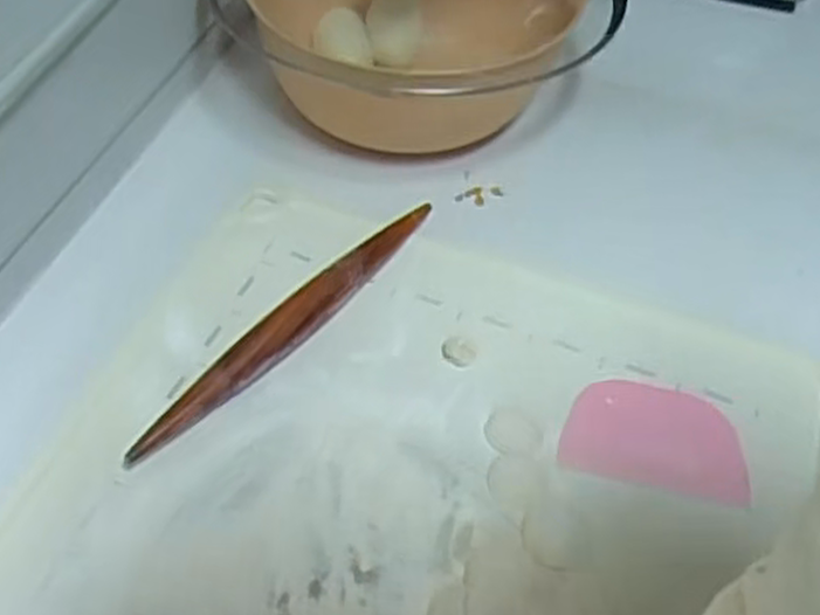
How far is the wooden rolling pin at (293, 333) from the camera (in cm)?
60.6
